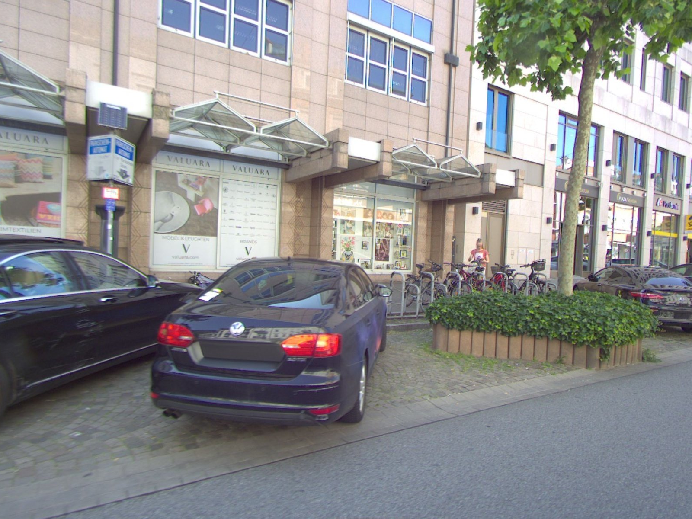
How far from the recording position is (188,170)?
1197 cm

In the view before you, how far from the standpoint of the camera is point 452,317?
6581 mm

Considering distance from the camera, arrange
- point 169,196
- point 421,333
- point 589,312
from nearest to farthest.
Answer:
point 589,312 < point 421,333 < point 169,196

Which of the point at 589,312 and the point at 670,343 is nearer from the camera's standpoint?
the point at 589,312

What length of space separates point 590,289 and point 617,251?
73.9 meters

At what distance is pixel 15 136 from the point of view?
10.0m

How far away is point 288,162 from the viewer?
504 inches

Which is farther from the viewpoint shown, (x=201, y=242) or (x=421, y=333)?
(x=201, y=242)

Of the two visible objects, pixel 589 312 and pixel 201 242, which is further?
pixel 201 242

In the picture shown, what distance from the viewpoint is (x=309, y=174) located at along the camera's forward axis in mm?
11976

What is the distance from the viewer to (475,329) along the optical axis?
6526 mm

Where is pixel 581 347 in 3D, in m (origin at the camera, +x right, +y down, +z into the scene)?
(3.51, 1.27, 6.21)

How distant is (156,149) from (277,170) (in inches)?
132

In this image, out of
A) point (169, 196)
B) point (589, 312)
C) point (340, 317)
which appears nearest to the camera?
point (340, 317)

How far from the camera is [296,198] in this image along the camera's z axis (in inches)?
559

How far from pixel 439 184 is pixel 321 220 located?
14.3 feet

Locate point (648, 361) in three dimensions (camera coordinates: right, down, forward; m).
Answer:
(4.83, 1.56, 6.58)

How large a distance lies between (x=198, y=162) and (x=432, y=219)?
29.7 ft

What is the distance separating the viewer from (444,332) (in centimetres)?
665

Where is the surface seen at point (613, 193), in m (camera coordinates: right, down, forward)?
(14.94, -3.52, 23.13)

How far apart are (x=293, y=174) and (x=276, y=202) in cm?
123

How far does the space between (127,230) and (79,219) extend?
1039 millimetres

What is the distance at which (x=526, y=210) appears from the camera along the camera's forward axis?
19.2 meters
